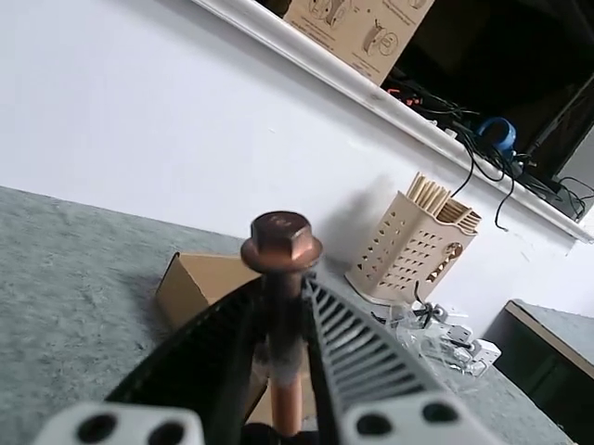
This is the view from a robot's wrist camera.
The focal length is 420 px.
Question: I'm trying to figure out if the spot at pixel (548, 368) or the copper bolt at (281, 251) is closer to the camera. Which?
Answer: The copper bolt at (281, 251)

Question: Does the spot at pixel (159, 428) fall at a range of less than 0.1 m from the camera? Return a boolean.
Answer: True

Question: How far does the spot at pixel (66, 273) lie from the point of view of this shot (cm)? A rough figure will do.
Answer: 34 cm

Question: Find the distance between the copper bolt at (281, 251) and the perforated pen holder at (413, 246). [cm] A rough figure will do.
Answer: 54 cm

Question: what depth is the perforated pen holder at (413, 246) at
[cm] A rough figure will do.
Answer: 61 cm

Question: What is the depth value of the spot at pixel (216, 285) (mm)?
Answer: 406 mm

